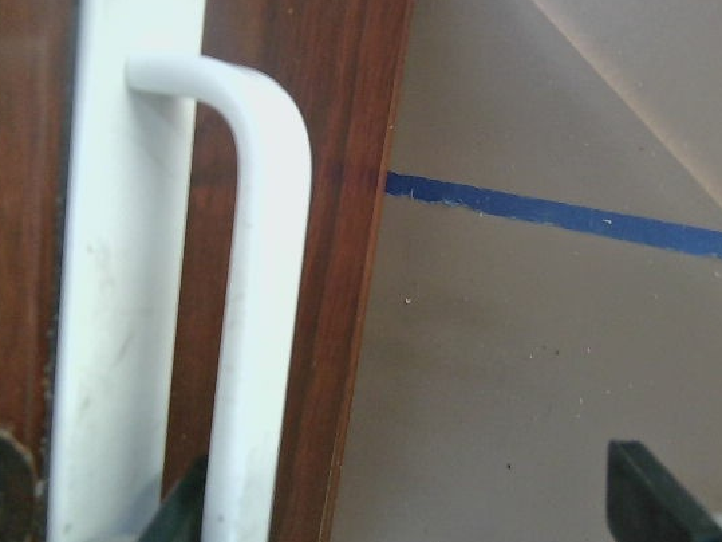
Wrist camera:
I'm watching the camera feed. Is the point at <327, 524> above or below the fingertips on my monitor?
Below
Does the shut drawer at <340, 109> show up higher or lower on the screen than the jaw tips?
Higher
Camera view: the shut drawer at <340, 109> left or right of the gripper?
Left
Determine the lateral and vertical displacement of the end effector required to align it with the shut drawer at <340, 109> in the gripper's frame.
Left 0.8in, up 3.7in
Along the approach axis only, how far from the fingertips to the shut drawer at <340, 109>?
Roughly 2.2in
